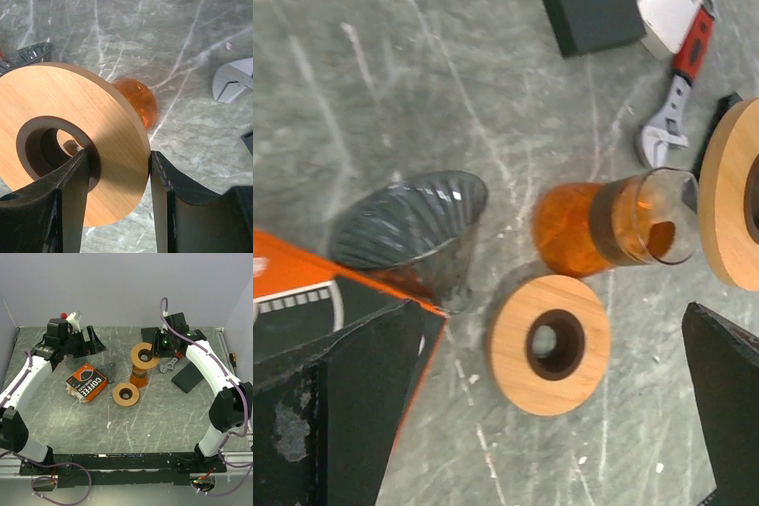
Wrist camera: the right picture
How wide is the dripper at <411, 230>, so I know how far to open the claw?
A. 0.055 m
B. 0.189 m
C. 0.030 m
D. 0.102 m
D.
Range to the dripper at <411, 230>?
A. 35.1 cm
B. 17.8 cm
A.
